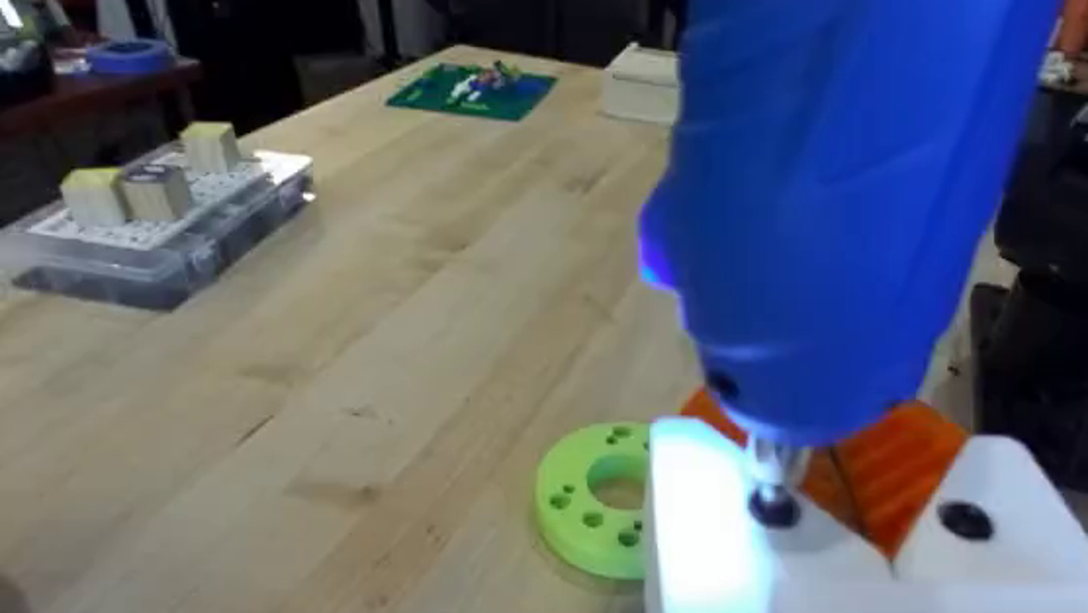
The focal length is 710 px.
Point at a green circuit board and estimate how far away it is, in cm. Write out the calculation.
Location: (472, 91)
Edges: (414, 80), (544, 96)
Size in pixels = sqrt((544 - 414)**2 + (96 - 80)**2) = 131 px
Real size ~ 16.1 cm
Distance from the camera = focal length * real size / size in pixels = 710 * 16.1 / 131 = 87.3 cm
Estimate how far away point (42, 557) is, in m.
0.323
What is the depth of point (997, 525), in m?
0.084
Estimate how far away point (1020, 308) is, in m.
0.410
